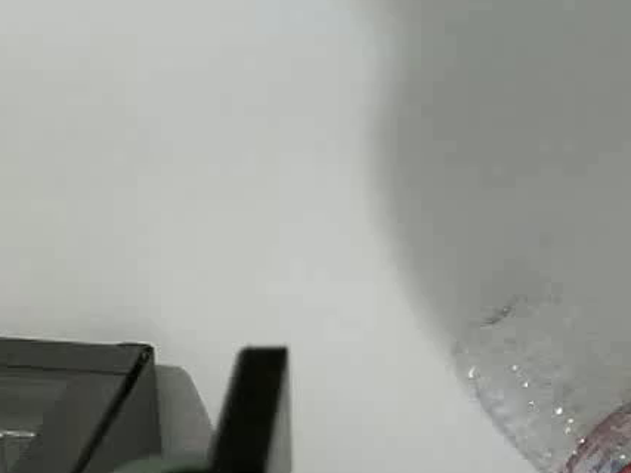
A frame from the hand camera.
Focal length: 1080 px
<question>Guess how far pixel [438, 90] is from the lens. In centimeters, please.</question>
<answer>52.1 cm.</answer>
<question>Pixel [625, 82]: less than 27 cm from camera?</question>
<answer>No.</answer>
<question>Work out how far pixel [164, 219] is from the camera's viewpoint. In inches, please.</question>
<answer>22.5 in.</answer>
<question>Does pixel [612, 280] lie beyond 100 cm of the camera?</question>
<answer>No.</answer>
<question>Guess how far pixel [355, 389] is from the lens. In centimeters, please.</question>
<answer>57.9 cm.</answer>
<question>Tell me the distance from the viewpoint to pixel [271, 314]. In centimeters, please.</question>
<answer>57.6 cm.</answer>
